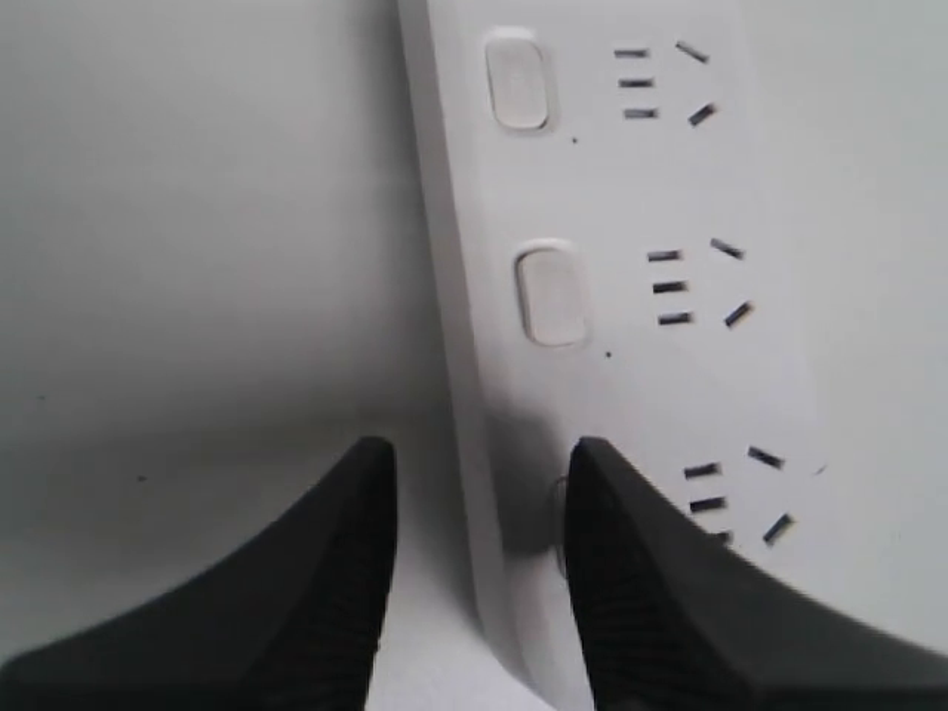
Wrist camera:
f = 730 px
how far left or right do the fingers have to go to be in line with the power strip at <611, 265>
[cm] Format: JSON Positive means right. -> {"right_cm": 2.5}
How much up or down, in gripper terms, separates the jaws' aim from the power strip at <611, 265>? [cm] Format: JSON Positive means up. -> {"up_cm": 3.6}
